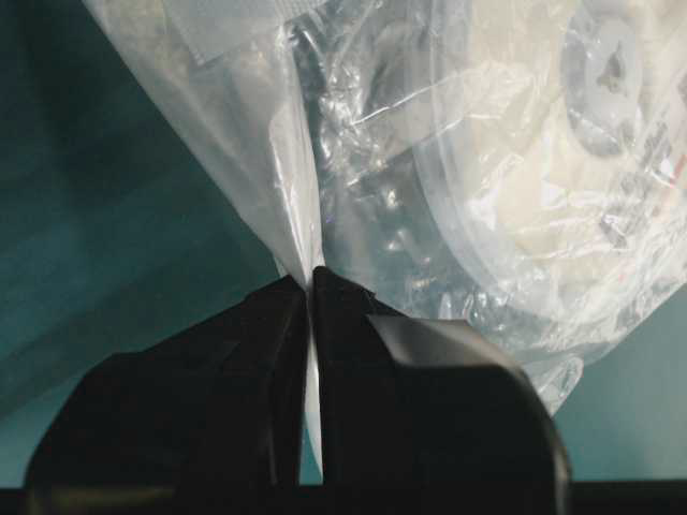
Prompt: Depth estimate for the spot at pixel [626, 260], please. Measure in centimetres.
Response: 24.9 centimetres

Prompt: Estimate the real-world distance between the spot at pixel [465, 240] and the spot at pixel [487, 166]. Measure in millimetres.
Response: 22 millimetres

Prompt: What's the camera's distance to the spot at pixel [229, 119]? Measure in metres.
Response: 0.157 metres

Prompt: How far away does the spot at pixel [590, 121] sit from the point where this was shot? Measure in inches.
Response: 8.7 inches

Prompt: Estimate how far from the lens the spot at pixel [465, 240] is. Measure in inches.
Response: 7.6 inches

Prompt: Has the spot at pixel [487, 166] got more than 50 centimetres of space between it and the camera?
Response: no

